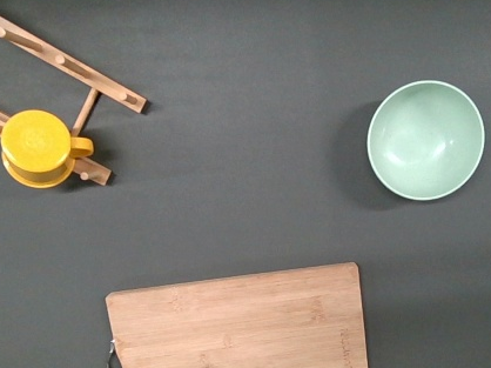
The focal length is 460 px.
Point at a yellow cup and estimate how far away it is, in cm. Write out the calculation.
Position in the image: (40, 149)
Edge pixels: (4, 127), (70, 171)
Apparent size = sqrt((70 - 4)^2 + (171 - 127)^2) = 79 px
True size ≈ 8.6 cm
Distance = focal length * true size / apparent size = 460 * 8.6 / 79 = 50.1 cm
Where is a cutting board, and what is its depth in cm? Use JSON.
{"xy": [243, 361], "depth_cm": 60.8}
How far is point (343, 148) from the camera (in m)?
0.576
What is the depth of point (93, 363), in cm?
62.4
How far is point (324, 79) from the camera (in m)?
0.562
